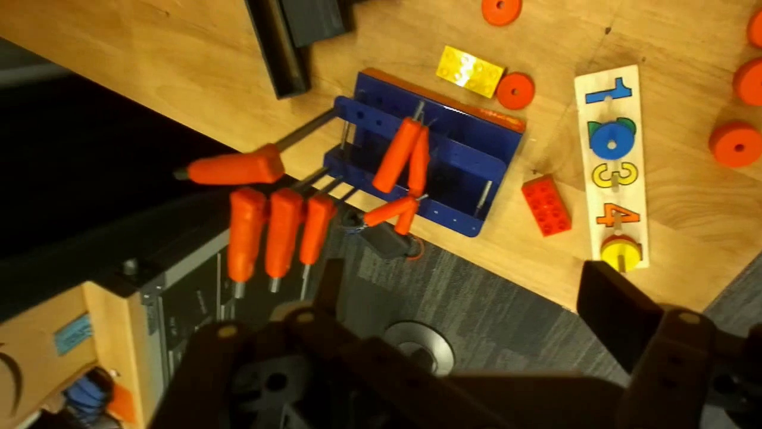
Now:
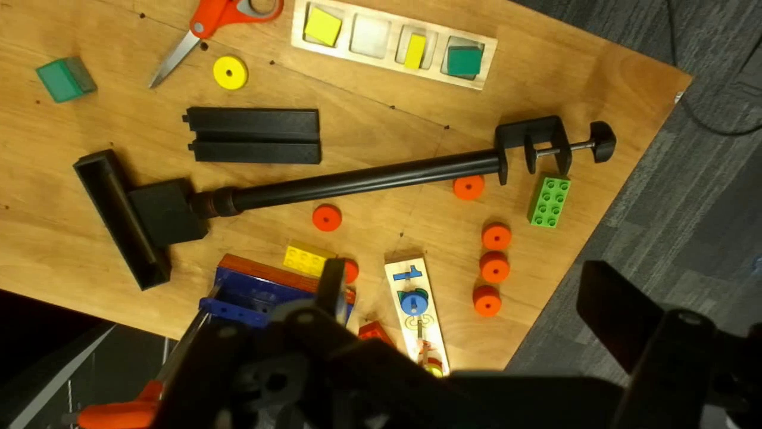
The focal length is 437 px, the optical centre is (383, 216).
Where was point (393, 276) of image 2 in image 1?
[585, 97]
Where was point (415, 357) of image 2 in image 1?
[599, 233]
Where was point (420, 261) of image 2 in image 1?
[633, 70]
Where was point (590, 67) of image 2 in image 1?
out of view
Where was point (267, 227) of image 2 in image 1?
[422, 26]
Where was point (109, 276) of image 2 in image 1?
[250, 99]
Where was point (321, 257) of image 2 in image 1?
[489, 64]
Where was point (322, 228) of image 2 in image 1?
[493, 22]
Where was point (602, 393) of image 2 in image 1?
on the gripper
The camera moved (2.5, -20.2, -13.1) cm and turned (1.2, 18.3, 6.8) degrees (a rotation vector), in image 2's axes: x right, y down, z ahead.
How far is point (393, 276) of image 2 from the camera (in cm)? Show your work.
Same point in image 1: (585, 97)
Lens distortion: small
Without the rotation = (585, 97) rotated by (-1.2, -18.3, -6.8) degrees = (419, 103)
Disparity in y = 103 − 276 = -173 px
Pixels from centre = 103 − 216 = -113 px
Depth = (focal length × move down − pixels from centre × move ahead) ÷ disparity = (437 × (-20.2) − (-113) × (-13.1)) ÷ (-173) = (-8827.4 − 1480.3) ÷ (-173) = -10307.7 ÷ (-173) = 59.6 cm
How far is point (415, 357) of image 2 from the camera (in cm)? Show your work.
Same point in image 1: (599, 233)
Lens distortion: small
Without the rotation = (599, 233) rotated by (-1.2, -18.3, -6.8) degrees = (446, 225)
Disparity in y = 225 − 357 = -132 px
Pixels from centre = 225 − 216 = 9 px
Depth = (focal length × move down − pixels from centre × move ahead) ÷ disparity = (437 × (-20.2) − 9 × (-13.1)) ÷ (-132) = (-8827.4 − (-117.9)) ÷ (-132) = -8709.5 ÷ (-132) = 66.0 cm
